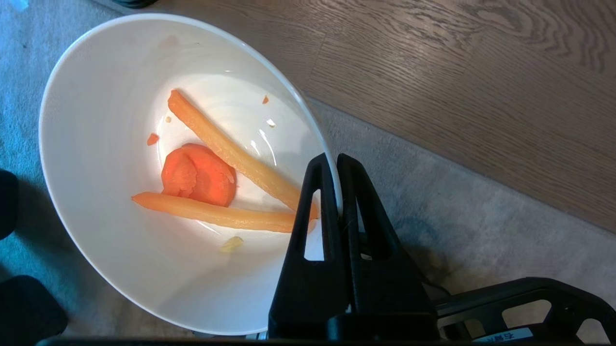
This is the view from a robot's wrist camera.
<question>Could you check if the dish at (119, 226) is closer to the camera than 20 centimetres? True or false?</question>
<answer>true</answer>
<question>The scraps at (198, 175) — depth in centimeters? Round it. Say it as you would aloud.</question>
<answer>fifteen centimetres</answer>
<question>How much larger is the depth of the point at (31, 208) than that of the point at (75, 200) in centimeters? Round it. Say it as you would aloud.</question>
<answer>eighty-seven centimetres</answer>
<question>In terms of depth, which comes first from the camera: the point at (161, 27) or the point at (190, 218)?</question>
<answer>the point at (161, 27)</answer>
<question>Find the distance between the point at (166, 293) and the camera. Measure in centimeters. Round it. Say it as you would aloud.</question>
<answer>fourteen centimetres</answer>
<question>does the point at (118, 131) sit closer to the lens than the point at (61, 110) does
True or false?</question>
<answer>false</answer>
